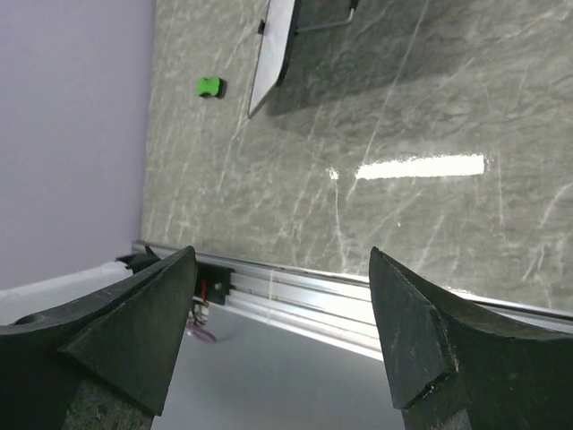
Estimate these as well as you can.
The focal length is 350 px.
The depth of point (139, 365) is 3.8 inches.
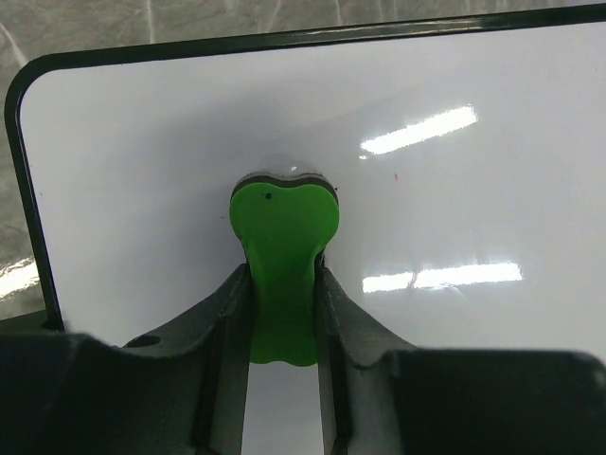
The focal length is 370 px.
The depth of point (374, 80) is 5.3 inches.
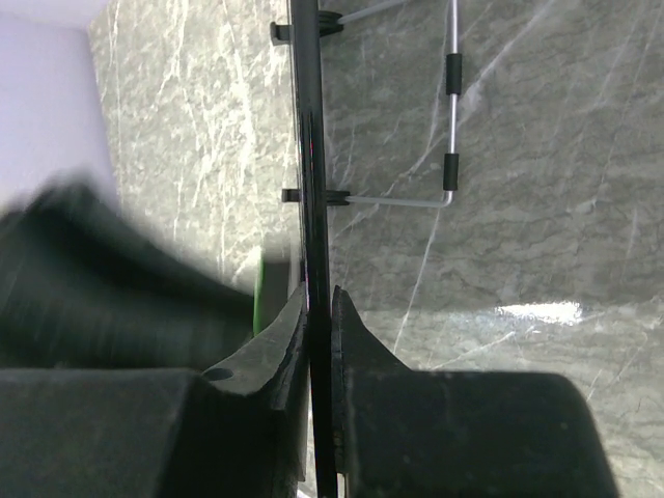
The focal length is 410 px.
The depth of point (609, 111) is 9.0 inches.
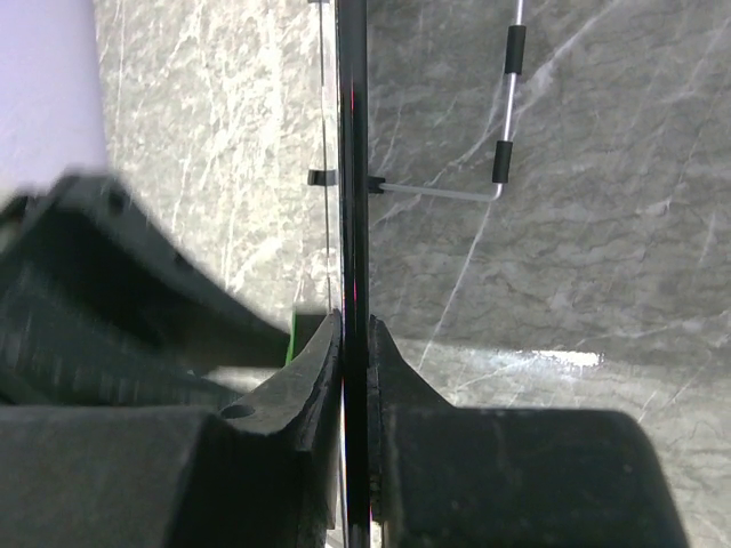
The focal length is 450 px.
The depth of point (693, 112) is 9.0 inches.
